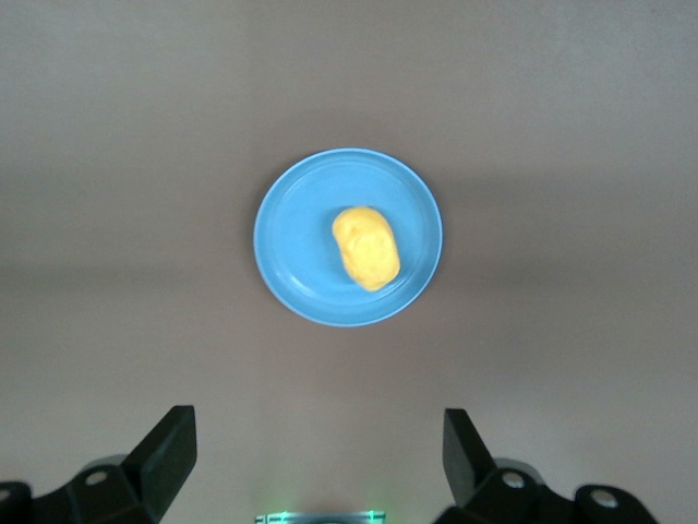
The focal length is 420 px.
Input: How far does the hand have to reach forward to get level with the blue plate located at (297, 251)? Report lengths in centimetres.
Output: 30.4 centimetres.
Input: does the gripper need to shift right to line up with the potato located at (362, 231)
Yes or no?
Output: Yes.
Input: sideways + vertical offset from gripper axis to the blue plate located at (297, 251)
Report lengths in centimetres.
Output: Shift 4.6 centimetres to the left and 3.8 centimetres up.
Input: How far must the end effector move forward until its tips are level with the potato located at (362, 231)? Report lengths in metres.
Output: It's 0.264 metres.
